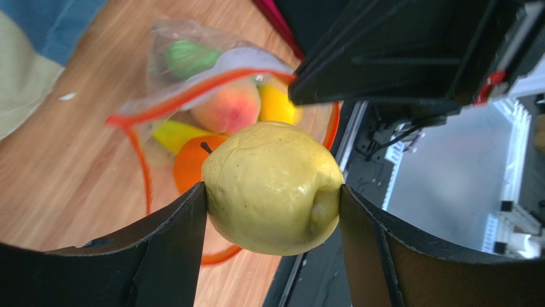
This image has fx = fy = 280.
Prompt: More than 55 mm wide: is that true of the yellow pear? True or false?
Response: true

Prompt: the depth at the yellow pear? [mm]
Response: 124 mm

